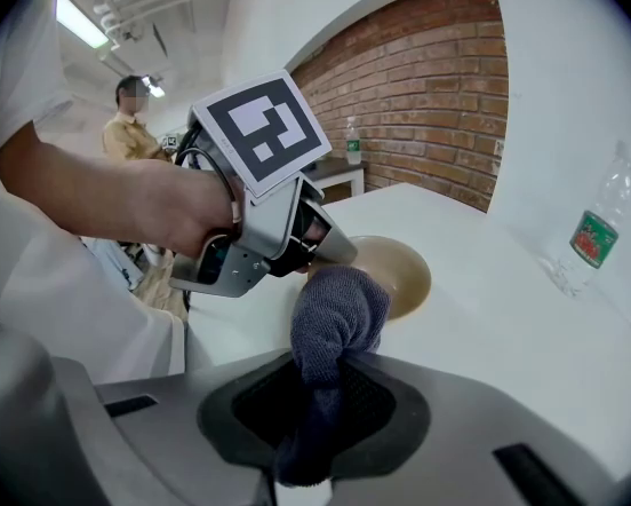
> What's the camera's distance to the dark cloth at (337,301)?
approx. 9.9 centimetres
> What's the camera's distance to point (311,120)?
approx. 9.7 centimetres
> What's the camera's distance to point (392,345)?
approx. 14.5 centimetres
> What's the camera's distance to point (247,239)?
approx. 10.0 centimetres
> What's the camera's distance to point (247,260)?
approx. 12.3 centimetres
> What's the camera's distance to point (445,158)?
approx. 46.8 centimetres
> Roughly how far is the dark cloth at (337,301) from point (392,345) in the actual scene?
approx. 9.7 centimetres
